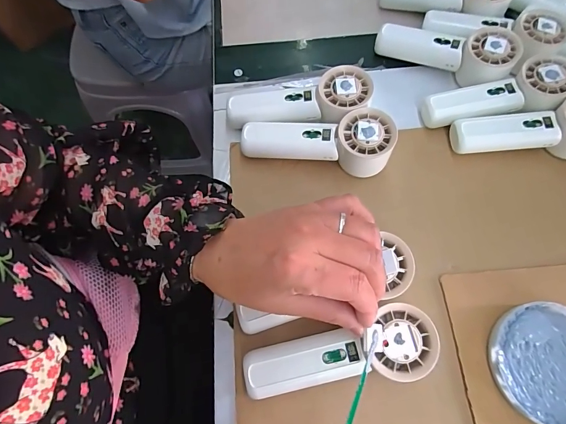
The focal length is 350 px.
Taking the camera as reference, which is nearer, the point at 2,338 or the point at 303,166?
the point at 2,338

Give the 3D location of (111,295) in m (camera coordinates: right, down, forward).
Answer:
(-0.169, 0.082, 0.359)

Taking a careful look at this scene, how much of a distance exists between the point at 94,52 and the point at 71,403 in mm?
702

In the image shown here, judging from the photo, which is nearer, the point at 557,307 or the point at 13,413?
the point at 13,413

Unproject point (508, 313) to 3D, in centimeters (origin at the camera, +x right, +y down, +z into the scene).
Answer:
(20.9, 9.4, 32.2)

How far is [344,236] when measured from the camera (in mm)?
242

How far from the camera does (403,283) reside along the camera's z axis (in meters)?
0.29

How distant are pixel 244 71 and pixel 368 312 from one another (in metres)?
0.33

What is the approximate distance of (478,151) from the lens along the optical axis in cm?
37.6

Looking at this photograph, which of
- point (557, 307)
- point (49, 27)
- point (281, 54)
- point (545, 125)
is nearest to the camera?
point (557, 307)

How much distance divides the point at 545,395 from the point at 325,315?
21.6cm

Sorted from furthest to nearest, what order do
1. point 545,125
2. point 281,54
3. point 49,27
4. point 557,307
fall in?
point 49,27 → point 281,54 → point 545,125 → point 557,307

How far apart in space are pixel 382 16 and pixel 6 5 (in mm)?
1352

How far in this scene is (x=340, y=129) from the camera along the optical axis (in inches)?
13.73

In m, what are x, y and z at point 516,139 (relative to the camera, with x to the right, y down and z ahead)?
(0.245, -0.076, 0.356)

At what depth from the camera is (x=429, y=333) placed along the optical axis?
0.914 ft

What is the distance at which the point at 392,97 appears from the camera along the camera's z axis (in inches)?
17.33

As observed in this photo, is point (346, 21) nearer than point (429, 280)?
No

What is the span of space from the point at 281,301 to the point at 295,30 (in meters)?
0.36

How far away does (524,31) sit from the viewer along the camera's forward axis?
38.5 centimetres

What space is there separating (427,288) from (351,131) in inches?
6.70

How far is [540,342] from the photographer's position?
1.034 ft

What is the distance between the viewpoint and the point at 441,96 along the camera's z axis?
1.244 feet
